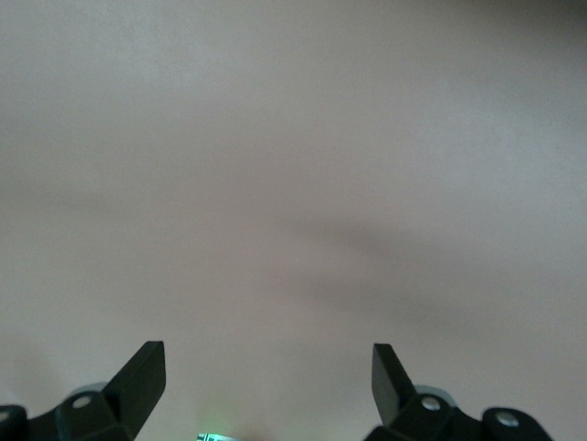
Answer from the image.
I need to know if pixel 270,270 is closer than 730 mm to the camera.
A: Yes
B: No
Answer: A
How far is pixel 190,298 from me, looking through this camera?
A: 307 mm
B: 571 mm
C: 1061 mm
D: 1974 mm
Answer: B
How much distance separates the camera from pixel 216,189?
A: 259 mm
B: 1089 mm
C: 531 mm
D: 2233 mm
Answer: C
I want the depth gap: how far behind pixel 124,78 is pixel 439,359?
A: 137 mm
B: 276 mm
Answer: A
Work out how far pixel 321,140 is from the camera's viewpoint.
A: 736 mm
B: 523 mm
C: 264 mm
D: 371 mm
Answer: B
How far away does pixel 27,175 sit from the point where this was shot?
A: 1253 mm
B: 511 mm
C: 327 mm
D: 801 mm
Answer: B
